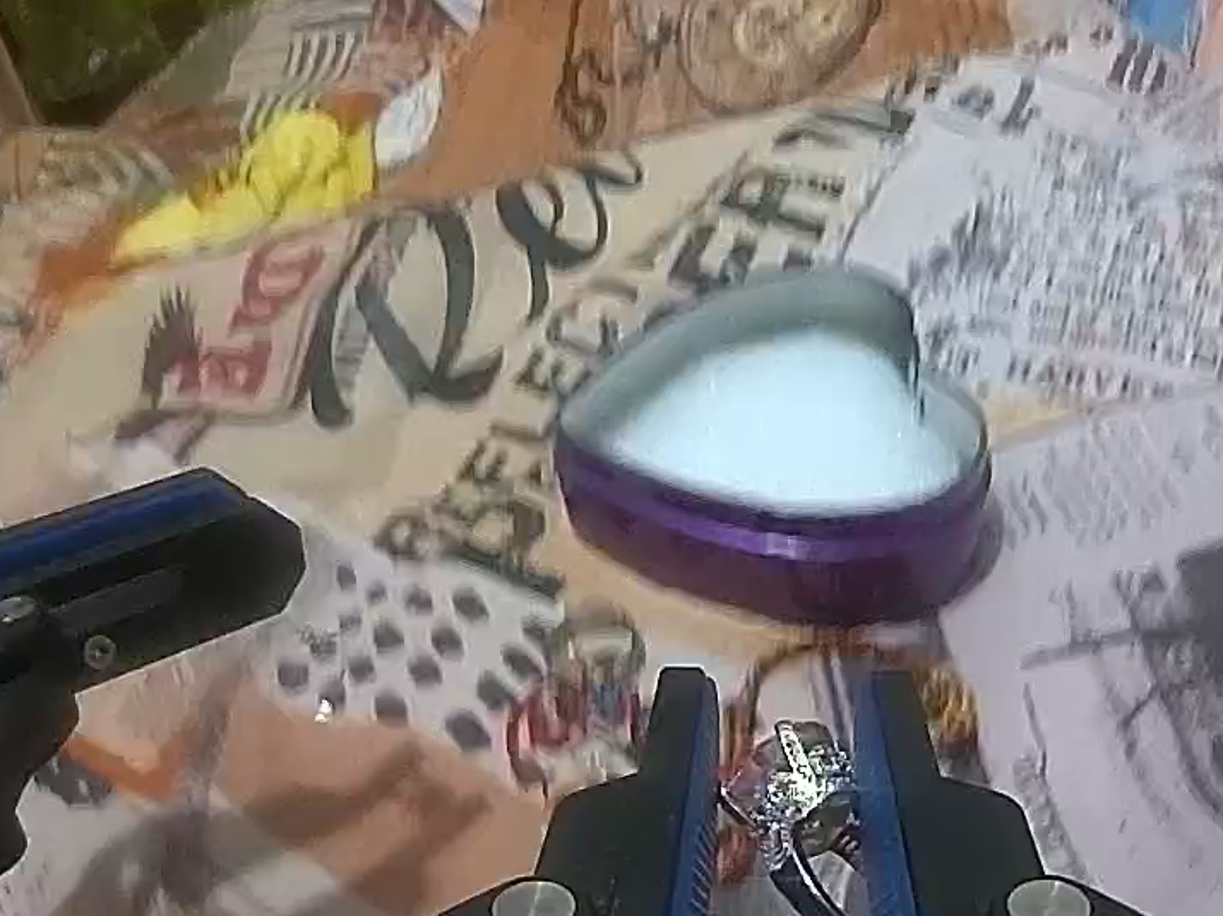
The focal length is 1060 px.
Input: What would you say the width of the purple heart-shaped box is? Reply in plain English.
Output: The span of the purple heart-shaped box from edge to edge is 9.7 cm.
